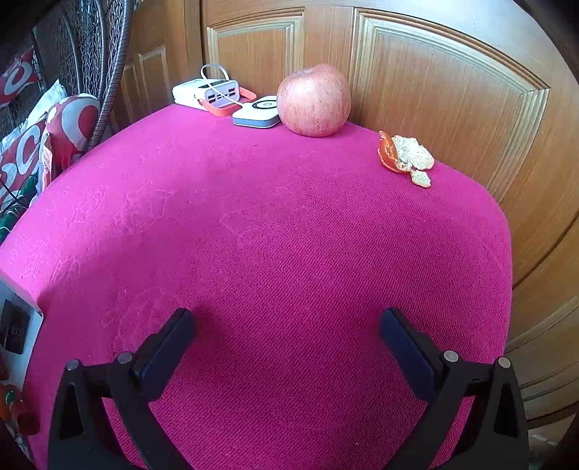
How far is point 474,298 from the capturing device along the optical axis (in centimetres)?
11.4

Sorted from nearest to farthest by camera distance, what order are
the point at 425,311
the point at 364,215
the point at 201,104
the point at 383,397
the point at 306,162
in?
1. the point at 383,397
2. the point at 425,311
3. the point at 364,215
4. the point at 306,162
5. the point at 201,104

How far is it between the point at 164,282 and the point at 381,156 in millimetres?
203

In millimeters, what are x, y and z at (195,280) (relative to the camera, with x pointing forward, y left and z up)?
(127, 55, -22)

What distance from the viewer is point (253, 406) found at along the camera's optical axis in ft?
0.283

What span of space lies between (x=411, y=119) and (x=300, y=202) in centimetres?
19.5

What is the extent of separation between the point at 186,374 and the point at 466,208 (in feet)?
0.861

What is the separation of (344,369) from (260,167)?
173 millimetres

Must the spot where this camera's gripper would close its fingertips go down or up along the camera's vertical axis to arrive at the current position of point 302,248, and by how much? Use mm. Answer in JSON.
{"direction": "up", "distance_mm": 34}

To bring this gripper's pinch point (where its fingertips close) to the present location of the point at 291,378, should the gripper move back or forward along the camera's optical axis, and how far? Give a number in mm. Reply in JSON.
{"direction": "back", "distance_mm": 33}

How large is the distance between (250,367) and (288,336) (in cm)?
2.6

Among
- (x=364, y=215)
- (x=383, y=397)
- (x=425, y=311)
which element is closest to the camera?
(x=383, y=397)

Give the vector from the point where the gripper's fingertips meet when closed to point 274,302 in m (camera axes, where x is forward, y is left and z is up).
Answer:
(-0.009, 0.008, 0.005)

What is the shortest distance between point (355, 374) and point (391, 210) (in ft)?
0.400

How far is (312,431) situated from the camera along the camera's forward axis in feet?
0.256

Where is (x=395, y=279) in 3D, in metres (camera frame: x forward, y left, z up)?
(0.127, -0.068, -0.022)

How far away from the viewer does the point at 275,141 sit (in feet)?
0.729

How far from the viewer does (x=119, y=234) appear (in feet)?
0.485

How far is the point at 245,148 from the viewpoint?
0.216m

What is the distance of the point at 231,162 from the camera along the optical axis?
0.200 meters

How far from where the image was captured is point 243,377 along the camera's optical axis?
0.095 m

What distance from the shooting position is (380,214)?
0.158 meters

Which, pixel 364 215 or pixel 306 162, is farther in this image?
pixel 306 162

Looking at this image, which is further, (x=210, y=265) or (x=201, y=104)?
(x=201, y=104)

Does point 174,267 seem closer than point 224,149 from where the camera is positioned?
Yes

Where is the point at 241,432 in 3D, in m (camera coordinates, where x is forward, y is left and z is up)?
(0.077, 0.022, -0.090)

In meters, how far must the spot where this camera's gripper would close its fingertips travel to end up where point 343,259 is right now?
0.044
